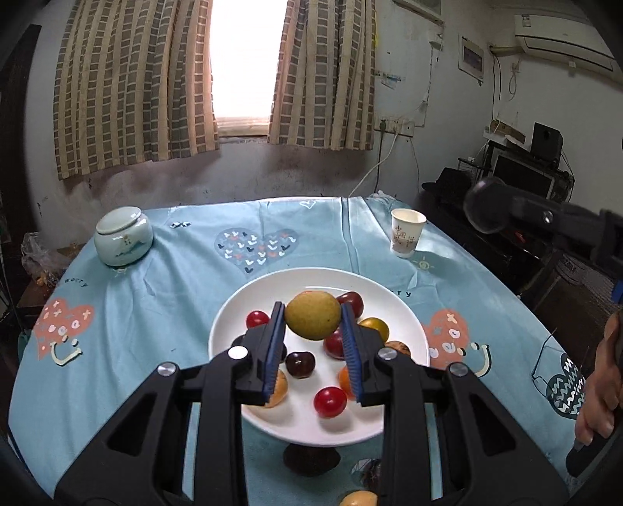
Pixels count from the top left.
Q1. how far the yellow-green fruit @ [312, 315] from the table @ [156, 296]
1. 12.8 inches
2. 19.1 inches
A1. 1.

Q2. How far back from the lens is the paper cup @ [407, 238]?
1. 70.9 inches
2. 44.3 inches
3. 17.3 inches
4. 27.7 inches
A2. 3.

Q3. How far off is the yellow-green fruit @ [312, 315] from whoever took this picture?
1. 4.2 inches
2. 8.8 inches
3. 38.0 inches
4. 18.3 inches
A3. 1.

Q4. Which object lies further away from the lens, the pale green lidded jar @ [123, 241] or the white plate @ [234, 323]?
1. the white plate
2. the pale green lidded jar
A4. 2.

Q5. Between the pale green lidded jar @ [123, 241] and the white plate @ [234, 323], how far is it?
1. 11.1 inches
2. 5.7 inches
A5. 1.

